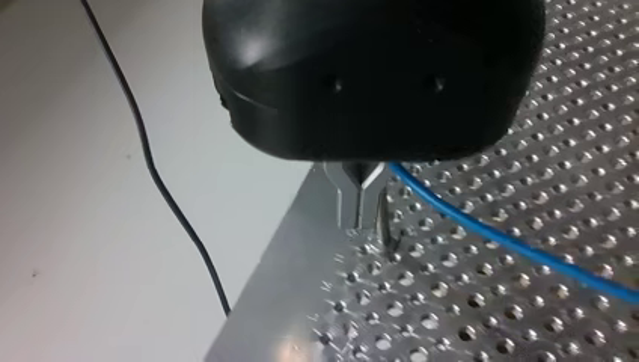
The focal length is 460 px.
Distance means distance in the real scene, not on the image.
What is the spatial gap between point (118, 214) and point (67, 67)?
81.7 cm

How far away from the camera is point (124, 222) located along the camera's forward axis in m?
1.196

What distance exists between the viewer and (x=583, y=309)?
0.804 feet

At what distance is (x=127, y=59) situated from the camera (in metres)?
1.683

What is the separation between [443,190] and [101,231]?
1.107 metres

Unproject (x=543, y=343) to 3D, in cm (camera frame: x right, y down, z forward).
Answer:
(11.3, 7.7, 23.9)

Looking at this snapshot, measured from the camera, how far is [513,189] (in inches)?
11.64

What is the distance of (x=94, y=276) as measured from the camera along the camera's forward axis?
3.619 ft

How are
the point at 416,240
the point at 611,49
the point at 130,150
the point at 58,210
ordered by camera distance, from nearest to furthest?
1. the point at 416,240
2. the point at 611,49
3. the point at 58,210
4. the point at 130,150

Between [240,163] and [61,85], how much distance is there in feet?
2.700

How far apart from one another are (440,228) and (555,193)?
0.075 metres

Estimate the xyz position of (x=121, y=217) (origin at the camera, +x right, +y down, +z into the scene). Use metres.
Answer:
(-0.534, 0.060, 1.207)

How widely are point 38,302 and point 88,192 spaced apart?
1.078 feet

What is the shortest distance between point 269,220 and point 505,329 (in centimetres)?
95.2

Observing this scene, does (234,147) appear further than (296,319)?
Yes

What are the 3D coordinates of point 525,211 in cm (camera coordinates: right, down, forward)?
(12.4, 1.0, 28.4)

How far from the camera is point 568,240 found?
26.8cm

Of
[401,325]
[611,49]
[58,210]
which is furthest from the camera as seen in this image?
[58,210]

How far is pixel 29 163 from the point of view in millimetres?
1400

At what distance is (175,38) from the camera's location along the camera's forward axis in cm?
171.4

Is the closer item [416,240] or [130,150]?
[416,240]

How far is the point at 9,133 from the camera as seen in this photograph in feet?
4.936
